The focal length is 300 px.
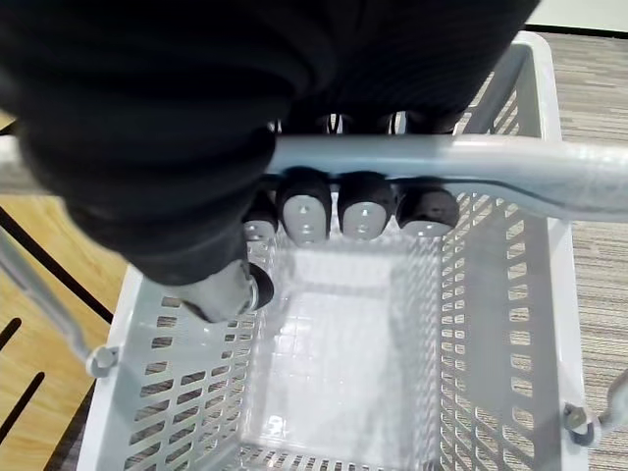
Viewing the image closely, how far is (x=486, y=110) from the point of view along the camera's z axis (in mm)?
219

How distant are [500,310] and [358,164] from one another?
0.164 meters

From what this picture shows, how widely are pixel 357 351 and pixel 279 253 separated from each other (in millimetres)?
149

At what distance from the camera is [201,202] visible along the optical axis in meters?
0.060

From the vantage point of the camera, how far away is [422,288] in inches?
13.35

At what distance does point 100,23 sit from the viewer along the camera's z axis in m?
0.037

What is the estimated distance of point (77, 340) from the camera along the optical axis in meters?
0.140

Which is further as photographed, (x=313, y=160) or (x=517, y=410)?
(x=517, y=410)

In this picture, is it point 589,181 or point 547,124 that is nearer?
point 589,181

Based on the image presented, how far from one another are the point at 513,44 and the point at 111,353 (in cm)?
29.8

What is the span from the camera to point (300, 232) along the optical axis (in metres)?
0.094

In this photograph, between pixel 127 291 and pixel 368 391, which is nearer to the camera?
pixel 127 291

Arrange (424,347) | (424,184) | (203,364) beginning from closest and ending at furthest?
(424,184) → (203,364) → (424,347)

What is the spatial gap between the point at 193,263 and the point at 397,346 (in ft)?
0.999

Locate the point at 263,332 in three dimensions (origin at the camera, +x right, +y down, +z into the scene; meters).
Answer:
(-0.051, 0.101, 0.351)

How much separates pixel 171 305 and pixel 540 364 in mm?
212

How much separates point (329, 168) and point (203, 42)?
0.048 meters

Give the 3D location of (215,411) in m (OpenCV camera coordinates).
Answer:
(-0.083, 0.151, 0.271)

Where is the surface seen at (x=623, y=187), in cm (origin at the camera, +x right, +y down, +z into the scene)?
(7.8, -1.5, 7.1)

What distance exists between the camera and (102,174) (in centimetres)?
5.1

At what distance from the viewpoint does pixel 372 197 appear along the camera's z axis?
0.262ft

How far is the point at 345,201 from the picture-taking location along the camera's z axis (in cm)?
8.4

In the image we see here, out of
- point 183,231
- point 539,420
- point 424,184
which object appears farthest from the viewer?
point 539,420
